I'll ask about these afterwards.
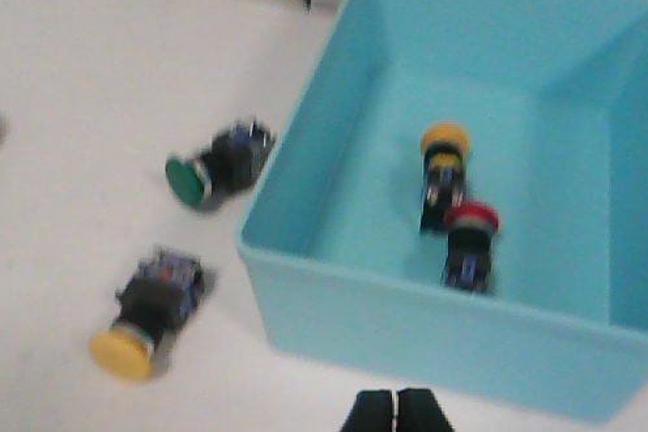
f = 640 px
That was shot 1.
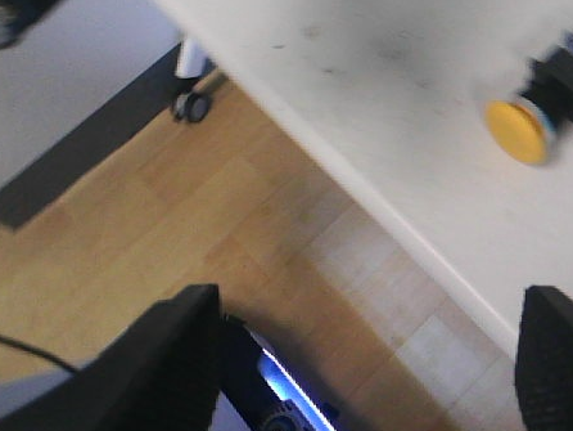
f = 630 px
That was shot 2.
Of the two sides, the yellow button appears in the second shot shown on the right.
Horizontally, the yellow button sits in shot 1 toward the left.
